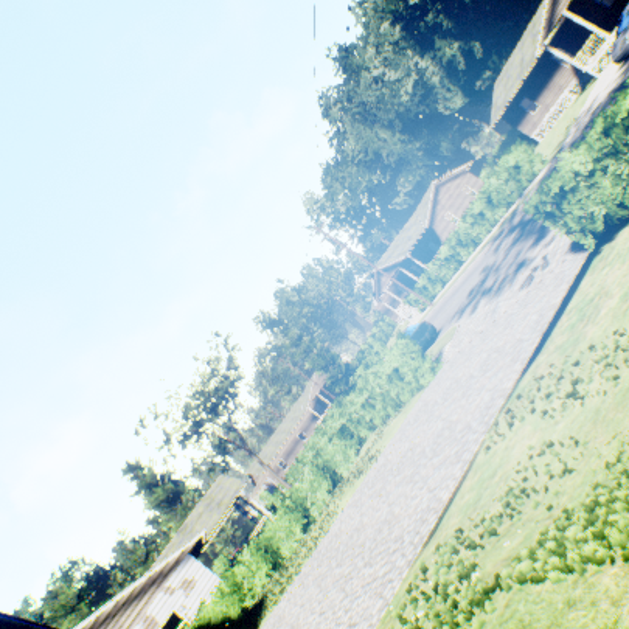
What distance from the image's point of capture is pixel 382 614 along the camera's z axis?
739cm

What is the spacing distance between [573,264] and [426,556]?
24.9 ft

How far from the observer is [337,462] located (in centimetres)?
2721

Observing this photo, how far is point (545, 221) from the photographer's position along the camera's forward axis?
1112cm

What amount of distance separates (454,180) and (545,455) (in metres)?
53.2

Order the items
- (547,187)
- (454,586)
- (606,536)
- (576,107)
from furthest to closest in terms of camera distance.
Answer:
(576,107)
(547,187)
(454,586)
(606,536)

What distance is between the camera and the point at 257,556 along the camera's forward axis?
81.6 feet

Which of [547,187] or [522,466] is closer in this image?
[522,466]

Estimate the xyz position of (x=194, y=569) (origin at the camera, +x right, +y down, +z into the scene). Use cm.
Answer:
(-585, 1251, 2671)

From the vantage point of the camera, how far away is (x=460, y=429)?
10509 millimetres

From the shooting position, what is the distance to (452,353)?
1967 cm

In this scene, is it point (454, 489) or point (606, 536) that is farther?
point (454, 489)

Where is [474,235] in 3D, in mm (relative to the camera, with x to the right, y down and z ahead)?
(11877, -5970, 35586)

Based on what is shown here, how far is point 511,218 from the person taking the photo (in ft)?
92.0

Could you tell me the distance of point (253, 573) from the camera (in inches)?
999

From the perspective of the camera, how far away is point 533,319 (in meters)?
11.4

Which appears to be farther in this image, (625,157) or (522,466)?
(625,157)

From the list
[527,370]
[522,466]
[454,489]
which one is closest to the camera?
[522,466]

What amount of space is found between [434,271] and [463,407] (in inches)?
1223

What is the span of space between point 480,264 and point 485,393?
19784 millimetres

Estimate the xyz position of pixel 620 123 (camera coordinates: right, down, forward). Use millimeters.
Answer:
(5607, -3505, 8482)

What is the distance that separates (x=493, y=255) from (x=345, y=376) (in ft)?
128

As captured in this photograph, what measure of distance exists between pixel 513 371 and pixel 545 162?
2433 centimetres
